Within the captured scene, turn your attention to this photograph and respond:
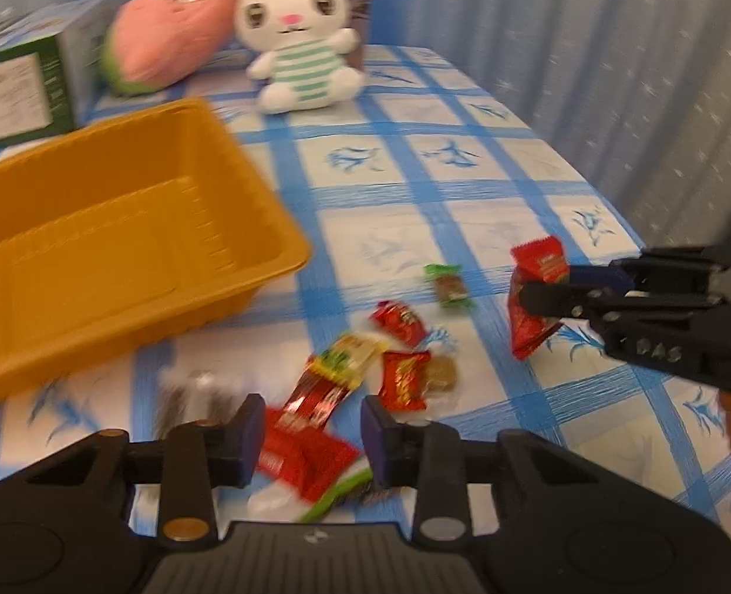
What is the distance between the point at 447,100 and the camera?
1.755ft

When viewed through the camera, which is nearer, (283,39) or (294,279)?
(294,279)

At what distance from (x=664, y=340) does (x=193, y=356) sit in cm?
25.5

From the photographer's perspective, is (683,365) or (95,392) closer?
(683,365)

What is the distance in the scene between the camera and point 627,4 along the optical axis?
60.1 cm

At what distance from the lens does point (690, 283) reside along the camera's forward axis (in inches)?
7.61

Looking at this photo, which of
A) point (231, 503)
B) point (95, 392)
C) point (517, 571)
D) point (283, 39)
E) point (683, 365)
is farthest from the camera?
point (283, 39)

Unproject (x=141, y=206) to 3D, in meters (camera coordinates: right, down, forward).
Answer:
(-0.185, -0.076, 0.326)

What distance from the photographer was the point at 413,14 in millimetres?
667

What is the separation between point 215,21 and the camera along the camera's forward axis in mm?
435

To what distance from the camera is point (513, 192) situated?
41.7 cm

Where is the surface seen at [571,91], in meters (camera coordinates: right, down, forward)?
(0.410, -0.393, 0.719)

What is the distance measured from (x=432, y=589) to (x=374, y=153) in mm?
413

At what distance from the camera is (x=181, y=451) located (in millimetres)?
82

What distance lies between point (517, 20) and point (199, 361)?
30.08 inches

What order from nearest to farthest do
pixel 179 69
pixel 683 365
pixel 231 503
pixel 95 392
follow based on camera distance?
pixel 683 365 → pixel 231 503 → pixel 95 392 → pixel 179 69

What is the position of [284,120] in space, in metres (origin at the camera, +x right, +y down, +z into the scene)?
(-0.085, -0.193, 0.443)

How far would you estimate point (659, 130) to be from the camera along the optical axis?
0.813 m

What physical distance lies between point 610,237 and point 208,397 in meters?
0.401

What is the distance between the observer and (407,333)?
27.5 centimetres

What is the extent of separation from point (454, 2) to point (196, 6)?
0.455 metres

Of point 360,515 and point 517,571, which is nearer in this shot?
point 517,571

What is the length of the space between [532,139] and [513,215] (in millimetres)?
180
